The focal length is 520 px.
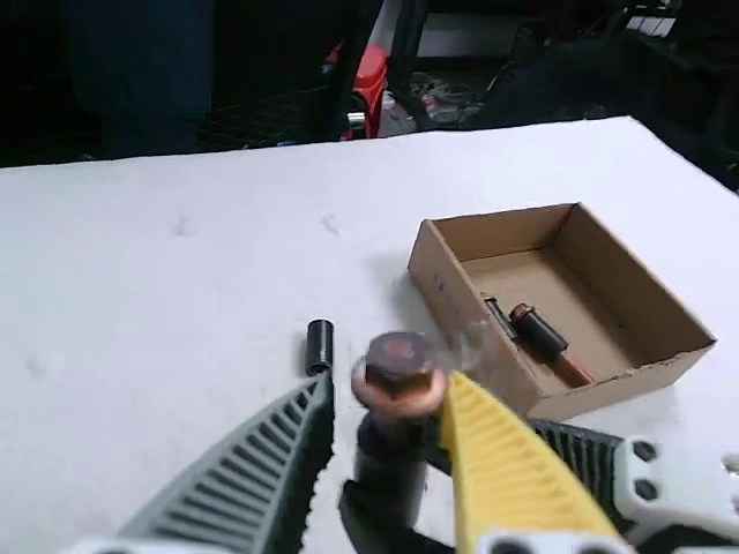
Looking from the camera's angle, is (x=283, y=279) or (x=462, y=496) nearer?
(x=462, y=496)

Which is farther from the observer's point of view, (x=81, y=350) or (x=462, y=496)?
(x=81, y=350)

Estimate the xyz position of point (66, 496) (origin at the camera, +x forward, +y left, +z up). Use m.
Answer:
(0.276, 0.162, -0.115)

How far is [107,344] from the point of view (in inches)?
13.71

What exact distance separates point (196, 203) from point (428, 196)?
0.227 metres

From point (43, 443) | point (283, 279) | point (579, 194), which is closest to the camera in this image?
point (43, 443)

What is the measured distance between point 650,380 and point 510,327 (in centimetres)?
10.3

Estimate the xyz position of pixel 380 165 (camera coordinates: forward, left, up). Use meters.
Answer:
(0.555, -0.009, 0.122)

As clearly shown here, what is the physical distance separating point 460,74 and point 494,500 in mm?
2390

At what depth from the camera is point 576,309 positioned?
45.7cm

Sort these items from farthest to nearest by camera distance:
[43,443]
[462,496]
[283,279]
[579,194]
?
[579,194]
[283,279]
[43,443]
[462,496]

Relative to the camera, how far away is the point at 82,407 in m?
0.313

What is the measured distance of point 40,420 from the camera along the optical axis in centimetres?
30.3

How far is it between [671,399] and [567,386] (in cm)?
8.3

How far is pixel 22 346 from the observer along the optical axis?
0.336 metres

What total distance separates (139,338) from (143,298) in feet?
0.115

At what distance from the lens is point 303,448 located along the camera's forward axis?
0.334 ft

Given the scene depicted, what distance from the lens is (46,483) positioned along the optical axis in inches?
11.03

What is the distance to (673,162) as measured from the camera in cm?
67.8

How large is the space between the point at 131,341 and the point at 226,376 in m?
0.072

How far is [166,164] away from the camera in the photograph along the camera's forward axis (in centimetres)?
48.8

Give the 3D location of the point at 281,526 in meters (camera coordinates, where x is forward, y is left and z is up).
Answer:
(0.085, 0.015, -0.040)

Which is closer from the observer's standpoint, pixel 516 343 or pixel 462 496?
pixel 462 496
